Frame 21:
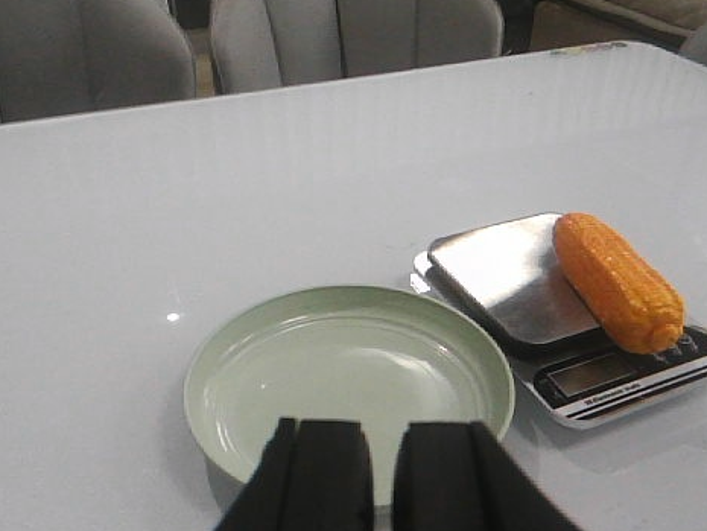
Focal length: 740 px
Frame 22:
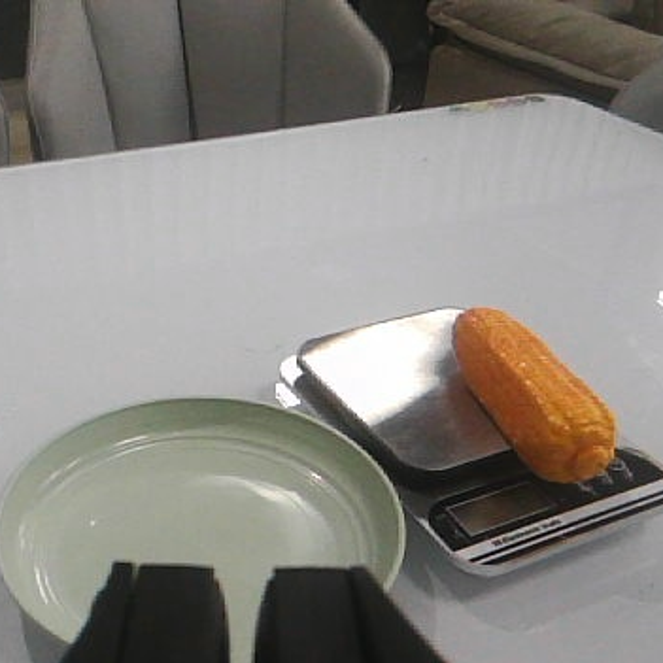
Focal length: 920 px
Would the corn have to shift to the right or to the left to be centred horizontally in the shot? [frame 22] left
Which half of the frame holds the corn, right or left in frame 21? right
